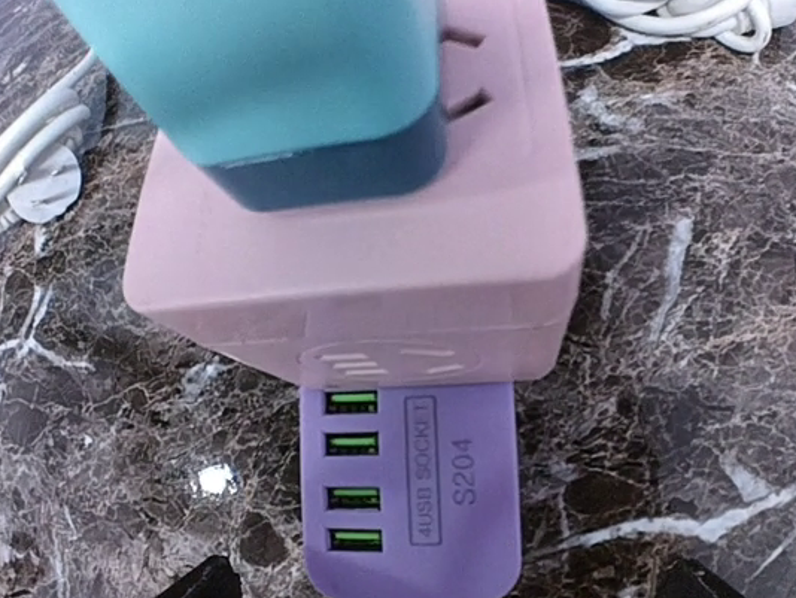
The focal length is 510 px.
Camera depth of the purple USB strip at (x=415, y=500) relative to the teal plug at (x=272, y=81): farther.
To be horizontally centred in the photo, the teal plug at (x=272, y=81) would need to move right.
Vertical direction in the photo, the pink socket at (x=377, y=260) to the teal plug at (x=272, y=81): up.
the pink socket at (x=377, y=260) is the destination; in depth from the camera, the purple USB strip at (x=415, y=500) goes closer
